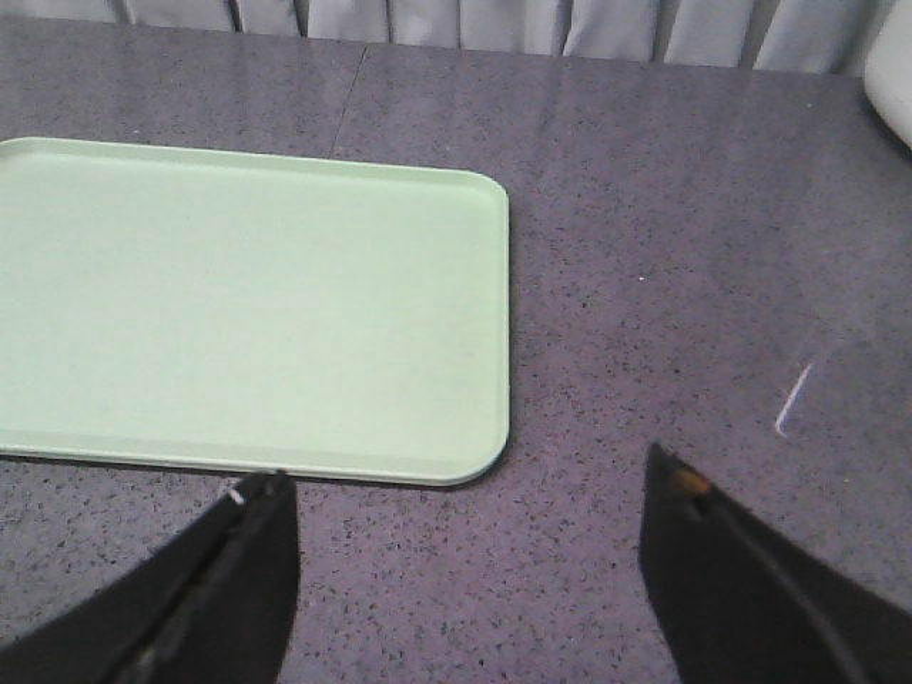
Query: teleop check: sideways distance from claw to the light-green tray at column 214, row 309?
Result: 0.143 meters to the left
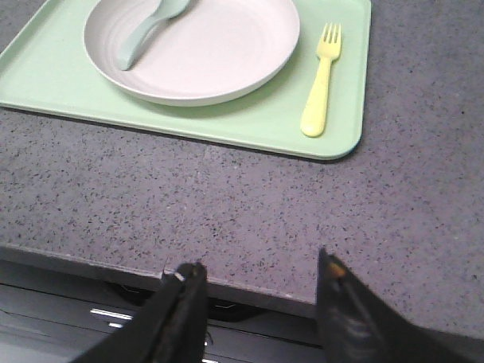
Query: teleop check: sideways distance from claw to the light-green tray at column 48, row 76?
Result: 0.216 meters to the left
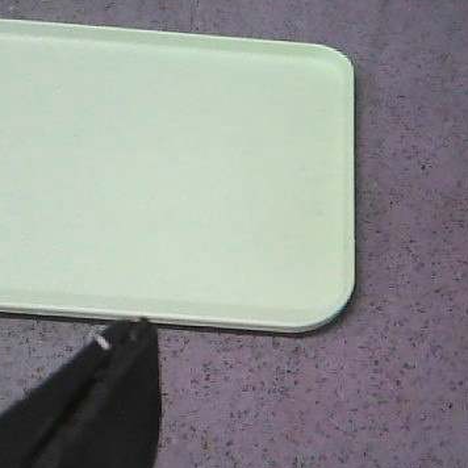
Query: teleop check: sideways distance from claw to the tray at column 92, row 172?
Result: 0.137 meters to the left
